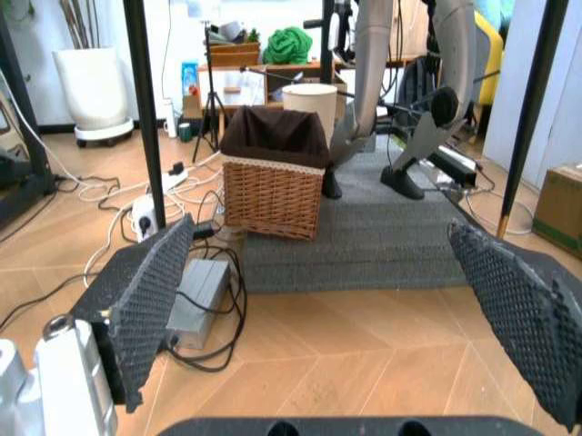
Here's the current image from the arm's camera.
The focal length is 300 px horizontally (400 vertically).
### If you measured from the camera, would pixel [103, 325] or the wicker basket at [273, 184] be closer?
pixel [103, 325]

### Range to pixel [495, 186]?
about 149 cm

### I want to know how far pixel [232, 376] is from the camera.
about 72 cm

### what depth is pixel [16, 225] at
about 130 cm

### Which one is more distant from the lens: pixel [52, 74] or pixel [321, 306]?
pixel [52, 74]

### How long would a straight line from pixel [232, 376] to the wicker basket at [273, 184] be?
about 41 cm

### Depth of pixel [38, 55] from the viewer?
about 229 cm

